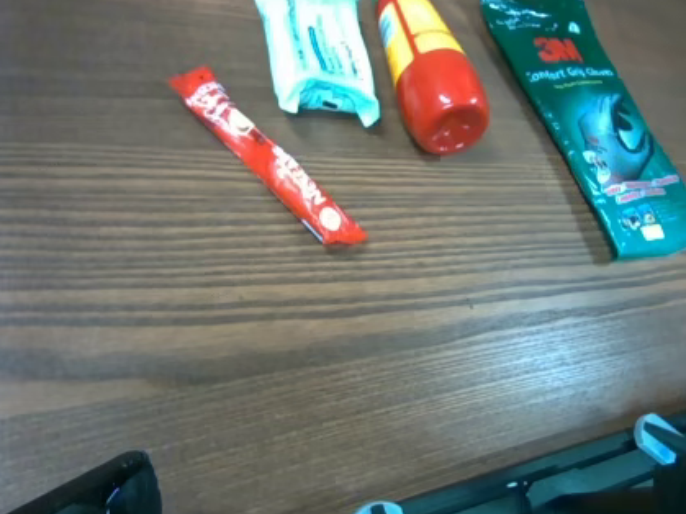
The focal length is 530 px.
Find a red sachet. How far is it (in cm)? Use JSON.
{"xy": [274, 166], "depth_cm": 33.0}
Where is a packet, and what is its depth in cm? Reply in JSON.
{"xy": [318, 51], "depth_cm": 35.7}
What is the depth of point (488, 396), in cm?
34.4
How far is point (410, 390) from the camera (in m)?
0.324
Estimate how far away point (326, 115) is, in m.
0.381
